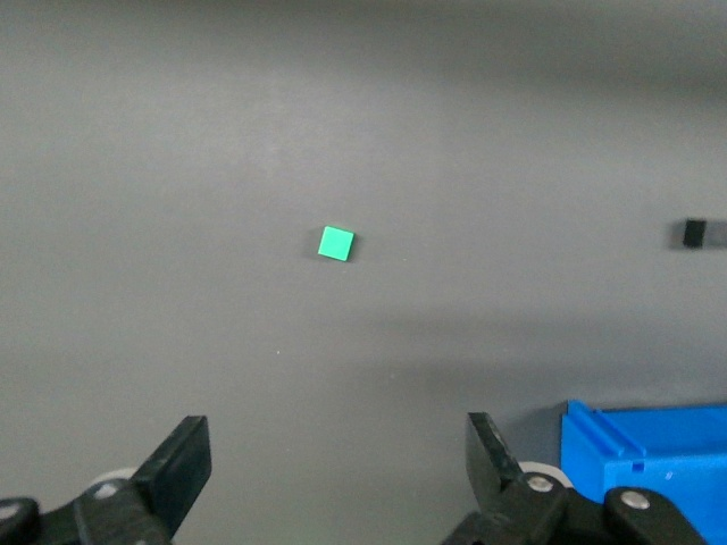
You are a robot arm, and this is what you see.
Prompt: Is the gap between the camera and the green cube at (336, 243) smaller than 50 inches?
Response: yes

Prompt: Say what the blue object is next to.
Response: The blue object is next to the black gripper finger on the right.

Prompt: the surface at (481, 382) further than 40 inches from cam
Response: no

Prompt: Let me check the distance from the surface at (177, 254) to the surface at (142, 315).
Response: approximately 3.8 inches

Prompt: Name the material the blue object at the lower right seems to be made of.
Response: Plastic

Prompt: What's the camera's distance to the surface at (142, 315)?
Response: approximately 23.1 inches

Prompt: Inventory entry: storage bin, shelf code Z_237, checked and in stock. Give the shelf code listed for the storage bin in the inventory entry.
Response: The shelf code listed for the storage bin is Z_237.

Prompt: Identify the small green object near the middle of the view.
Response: It is a small green cube or block.

